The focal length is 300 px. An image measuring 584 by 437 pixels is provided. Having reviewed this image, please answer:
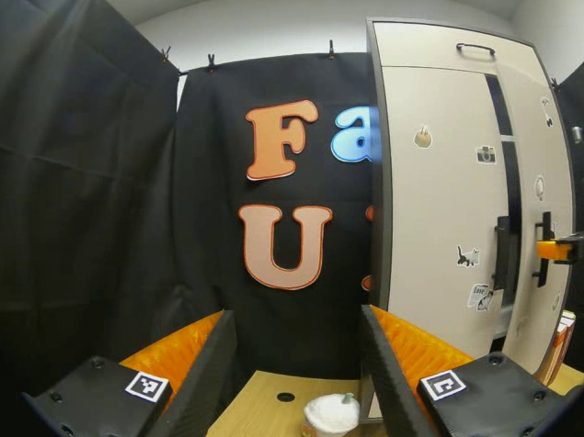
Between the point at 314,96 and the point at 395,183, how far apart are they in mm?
691

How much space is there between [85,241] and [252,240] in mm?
564

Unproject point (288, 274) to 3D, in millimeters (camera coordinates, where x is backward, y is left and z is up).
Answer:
(-985, 12, -220)

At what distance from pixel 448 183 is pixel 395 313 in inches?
10.94

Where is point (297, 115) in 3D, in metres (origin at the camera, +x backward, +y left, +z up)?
(-1.021, -0.020, 0.432)

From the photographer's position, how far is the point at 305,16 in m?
1.711

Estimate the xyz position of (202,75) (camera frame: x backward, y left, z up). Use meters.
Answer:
(-1.212, 0.438, 0.771)

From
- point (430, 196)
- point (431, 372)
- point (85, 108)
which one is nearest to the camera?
point (431, 372)

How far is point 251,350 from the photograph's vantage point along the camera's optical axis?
1.017 meters

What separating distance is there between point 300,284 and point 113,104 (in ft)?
3.142

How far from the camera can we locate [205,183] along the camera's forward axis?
1112 mm

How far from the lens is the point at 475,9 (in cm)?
148.2

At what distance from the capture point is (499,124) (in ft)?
1.447

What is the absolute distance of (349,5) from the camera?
5.460 feet

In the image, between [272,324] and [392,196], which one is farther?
[272,324]

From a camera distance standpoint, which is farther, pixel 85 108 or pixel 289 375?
pixel 289 375

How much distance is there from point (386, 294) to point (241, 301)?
692 millimetres

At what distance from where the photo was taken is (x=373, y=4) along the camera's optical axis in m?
1.635

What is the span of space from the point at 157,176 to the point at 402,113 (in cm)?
95.9

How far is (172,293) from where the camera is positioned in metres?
1.074

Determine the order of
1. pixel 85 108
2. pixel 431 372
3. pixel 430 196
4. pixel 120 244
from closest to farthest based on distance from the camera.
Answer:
pixel 431 372 < pixel 430 196 < pixel 85 108 < pixel 120 244

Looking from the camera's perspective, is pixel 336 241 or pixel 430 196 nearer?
pixel 430 196

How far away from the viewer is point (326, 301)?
950 millimetres
